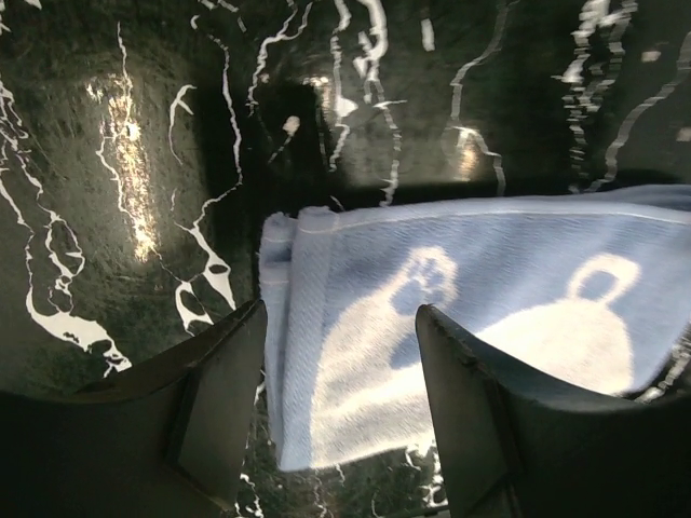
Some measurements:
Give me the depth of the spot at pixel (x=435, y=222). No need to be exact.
0.17 m
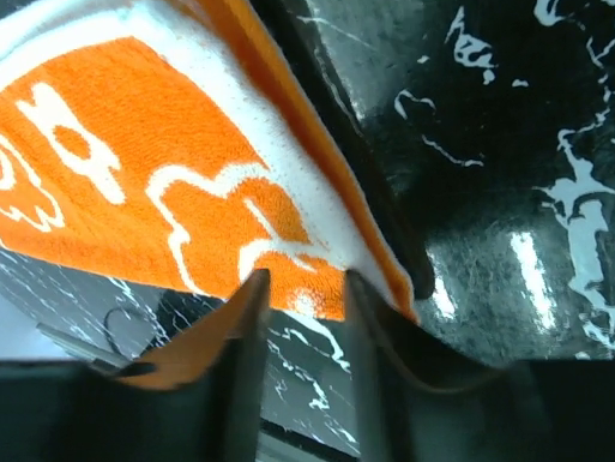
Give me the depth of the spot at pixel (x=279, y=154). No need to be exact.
0.11 m
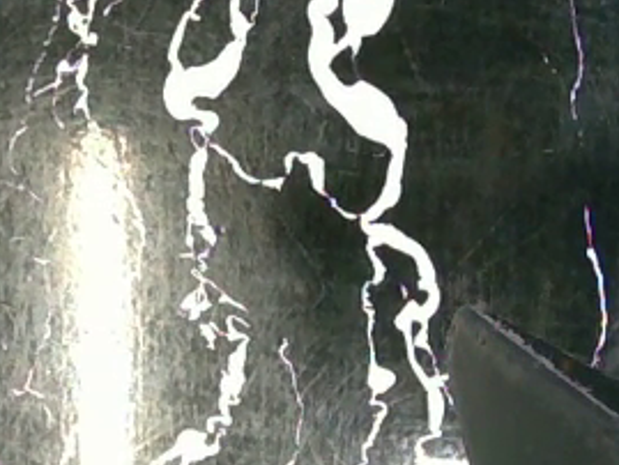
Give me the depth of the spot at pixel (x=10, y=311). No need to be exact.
0.26 m
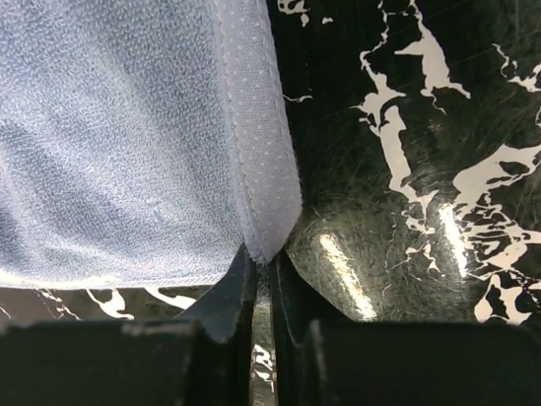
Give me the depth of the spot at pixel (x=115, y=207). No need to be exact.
0.14 m
